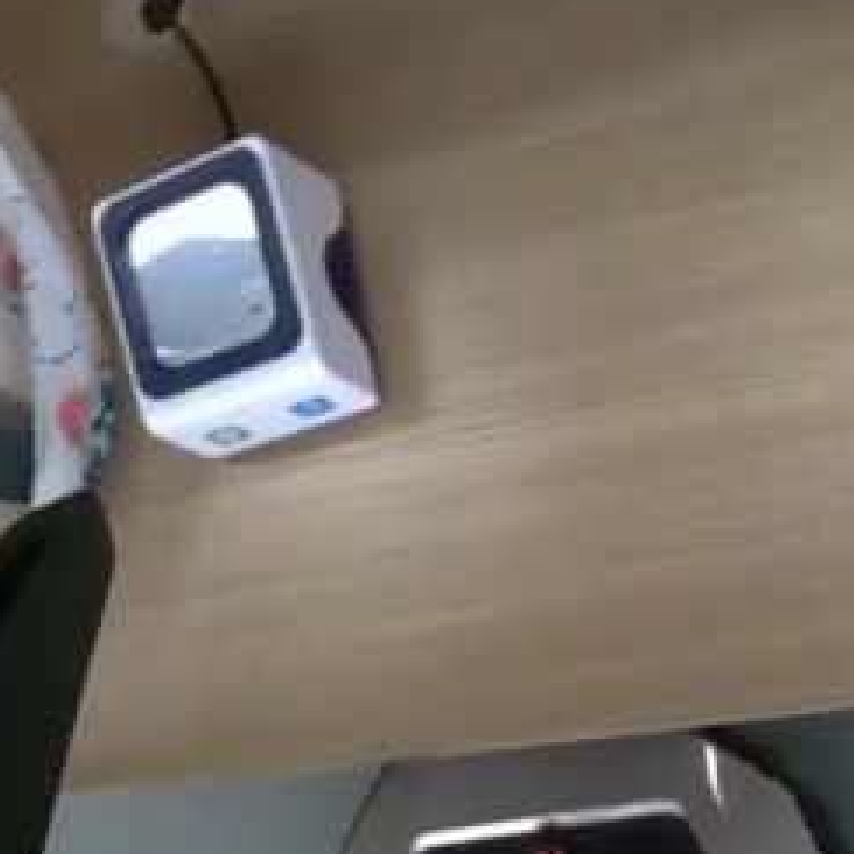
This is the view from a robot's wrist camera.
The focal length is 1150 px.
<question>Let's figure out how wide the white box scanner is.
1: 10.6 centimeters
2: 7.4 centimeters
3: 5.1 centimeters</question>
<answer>1</answer>
